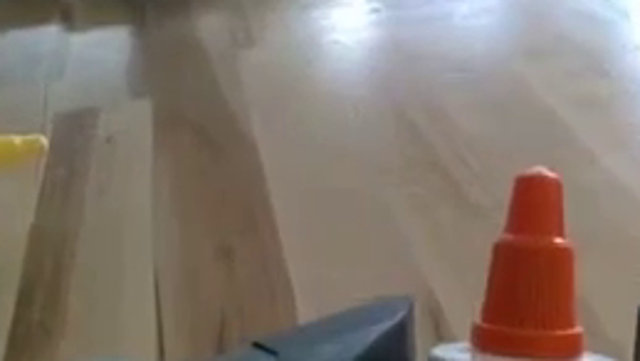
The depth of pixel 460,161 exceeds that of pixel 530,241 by 23.9 centimetres.
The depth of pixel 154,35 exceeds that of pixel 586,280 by 23.8 centimetres.
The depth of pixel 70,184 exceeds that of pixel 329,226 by 4.9 centimetres.
